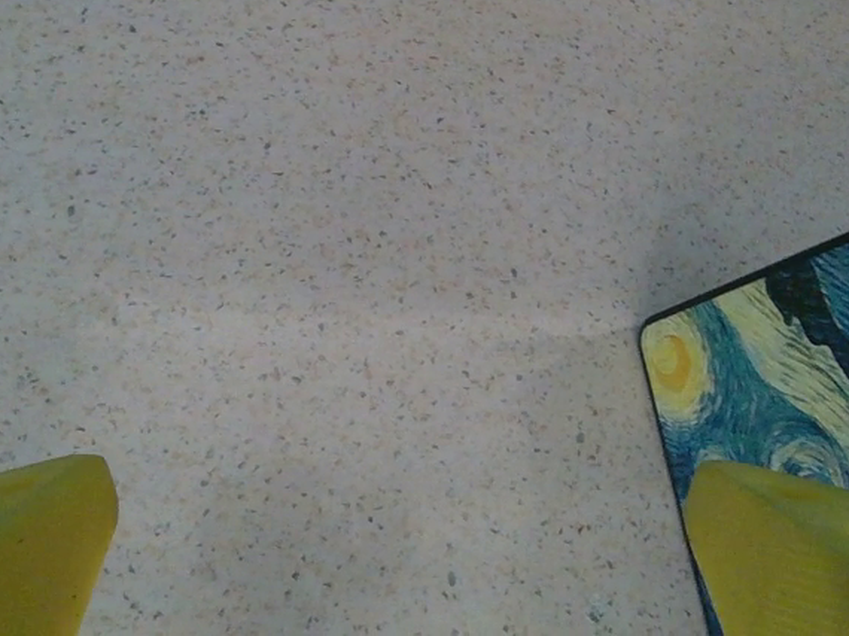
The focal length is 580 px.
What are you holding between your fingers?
Nothing
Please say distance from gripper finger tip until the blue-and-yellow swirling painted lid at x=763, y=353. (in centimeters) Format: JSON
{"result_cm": 18.8}
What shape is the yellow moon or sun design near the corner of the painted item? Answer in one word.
Round
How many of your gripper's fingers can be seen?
Two of your gripper's fingers can be seen.
